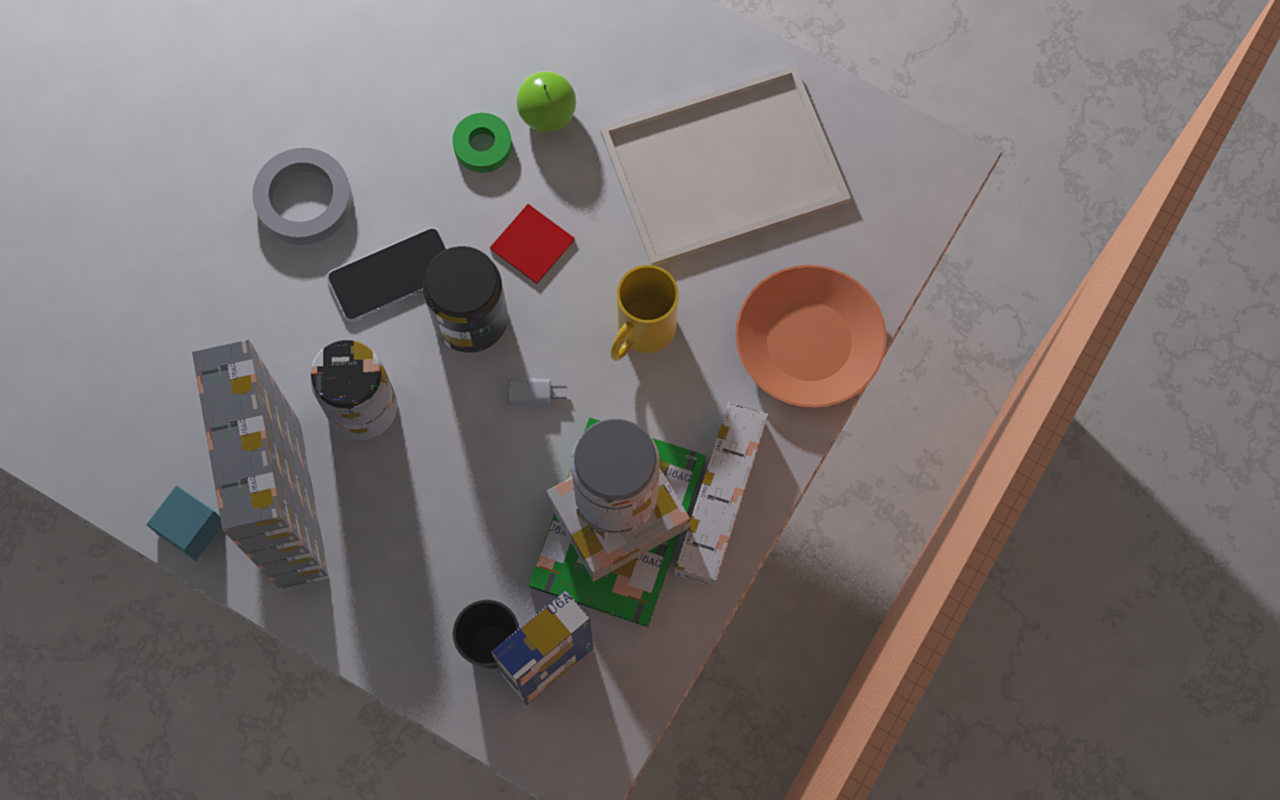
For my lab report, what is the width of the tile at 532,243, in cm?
7
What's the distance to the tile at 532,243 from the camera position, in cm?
211
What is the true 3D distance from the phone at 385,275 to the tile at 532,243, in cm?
18
